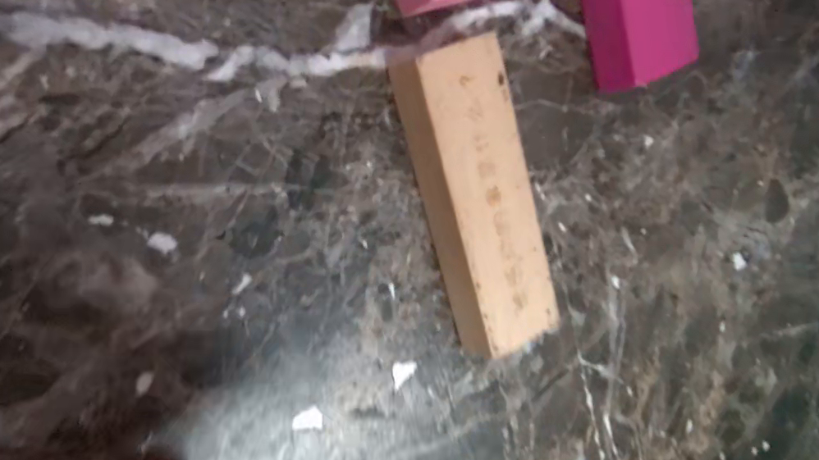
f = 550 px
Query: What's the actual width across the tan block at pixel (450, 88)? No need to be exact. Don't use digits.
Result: three centimetres
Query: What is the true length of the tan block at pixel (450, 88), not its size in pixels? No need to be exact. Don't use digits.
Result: eight centimetres
